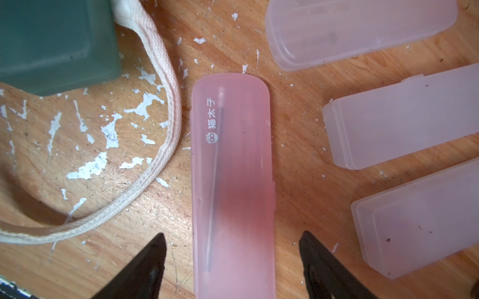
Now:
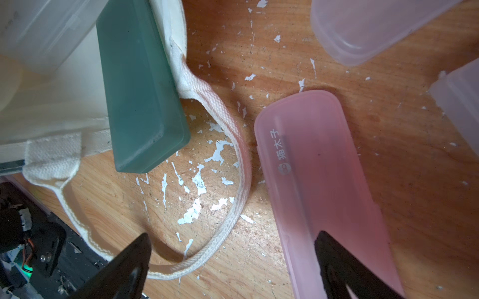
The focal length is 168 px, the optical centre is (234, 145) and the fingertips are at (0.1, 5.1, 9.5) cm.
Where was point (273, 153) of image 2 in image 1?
[205, 120]
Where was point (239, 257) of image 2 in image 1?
[144, 220]
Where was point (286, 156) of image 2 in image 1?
[216, 126]
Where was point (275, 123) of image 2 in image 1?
[215, 92]
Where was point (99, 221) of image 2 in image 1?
out of view
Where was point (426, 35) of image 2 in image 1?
[330, 70]
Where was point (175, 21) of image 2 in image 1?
out of view
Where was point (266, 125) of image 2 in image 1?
[204, 93]
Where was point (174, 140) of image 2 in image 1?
[99, 69]
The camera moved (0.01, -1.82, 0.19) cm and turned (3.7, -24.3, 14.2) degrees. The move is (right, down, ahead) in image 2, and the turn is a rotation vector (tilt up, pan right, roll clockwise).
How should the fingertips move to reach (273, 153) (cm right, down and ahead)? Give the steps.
Same point in image 1: (205, 120)
Lens distortion: small, but non-square pixels can throw off triangulation
Depth ≈ 16.0 cm
Right of the camera = (x − centre x) × depth ÷ focal length = (273 − 234) × 16.0 ÷ 168 = 3.7 cm
Down from the camera = (y − centre y) × depth ÷ focal length = (153 − 145) × 16.0 ÷ 168 = 0.8 cm
Offset = (right, down, depth) − fingertips = (3.7, 0.8, 16.0) − (0.1, 5.1, 9.5) = (3.6, -4.3, 6.5) cm
Is that point where the fingertips would close? no
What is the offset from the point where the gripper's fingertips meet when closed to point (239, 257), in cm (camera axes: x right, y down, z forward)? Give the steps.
Same point in image 1: (144, 220)
Lens distortion: small, but non-square pixels can throw off triangulation
Depth ≈ 17.3 cm
Right of the camera ≈ 0.6 cm
Down from the camera ≈ 10.8 cm
Offset = (right, down, depth) − fingertips = (0.6, 10.8, 17.3) − (0.1, 5.1, 9.5) = (0.5, 5.7, 7.8) cm
Is that point where the fingertips would close? no
